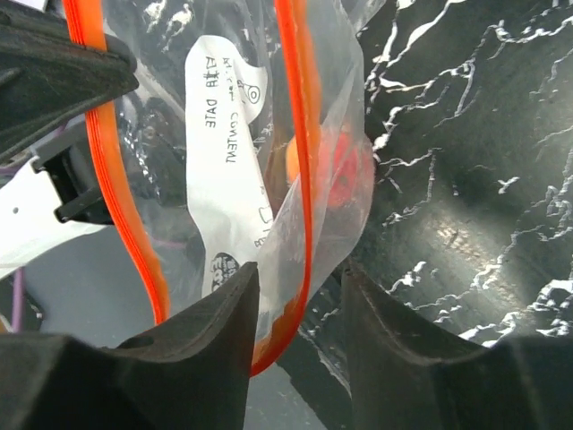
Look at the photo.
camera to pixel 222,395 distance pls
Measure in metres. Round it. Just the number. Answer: 0.08
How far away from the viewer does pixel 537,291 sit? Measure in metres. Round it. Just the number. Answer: 0.27
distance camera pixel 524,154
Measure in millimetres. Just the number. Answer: 267
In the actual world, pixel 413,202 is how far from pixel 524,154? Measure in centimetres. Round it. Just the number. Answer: 9
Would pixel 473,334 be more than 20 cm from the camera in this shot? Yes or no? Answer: Yes
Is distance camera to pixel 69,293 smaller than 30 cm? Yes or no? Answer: No
